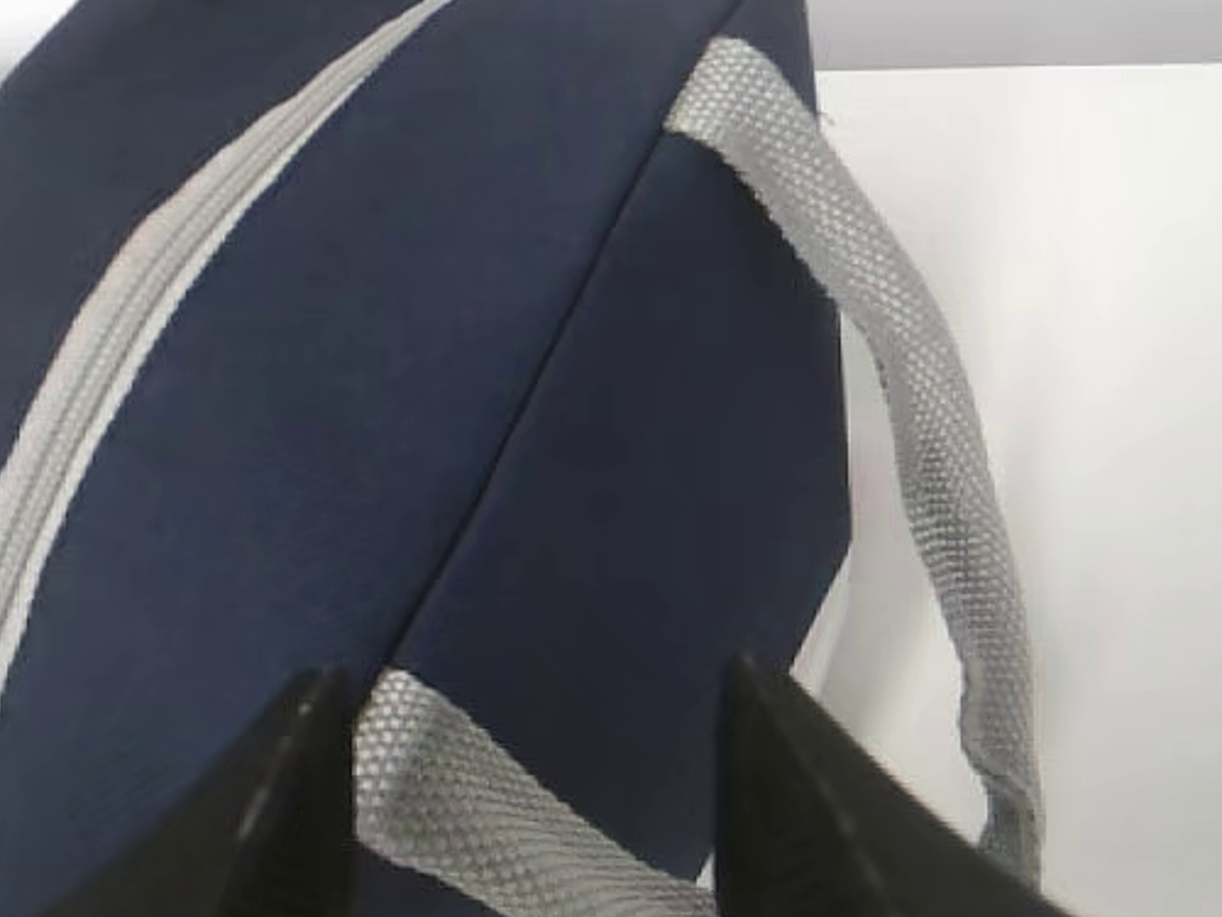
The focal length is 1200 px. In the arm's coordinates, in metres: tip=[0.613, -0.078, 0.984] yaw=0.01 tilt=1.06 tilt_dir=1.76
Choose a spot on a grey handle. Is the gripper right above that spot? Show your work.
Grey handle: at (929, 441)
Where the gripper would land: (660, 911)
Error right in the picture ≈ 0.052 m
Error up in the picture ≈ 0.079 m
Picture right, in the arm's axes = (cos(yaw), sin(yaw)) = (cos(0.01), sin(0.01)) = (1.000, 0.010)
Picture up, in the arm's axes = (-sin(yaw), cos(yaw)) = (-0.010, 1.000)
Move = error right * picture right + error up * picture up = 0.052 * (1.000, 0.010) + 0.079 * (-0.010, 1.000) = (0.051, 0.080) m
Goal = tip + move = (0.613, -0.078) + (0.051, 0.080) = (0.664, 0.002) m
Length of the move = sqrt(0.051^2 + 0.080^2) = 0.095 m
Lined up (within 0.02 m)? 0.095 >= 0.02, so no
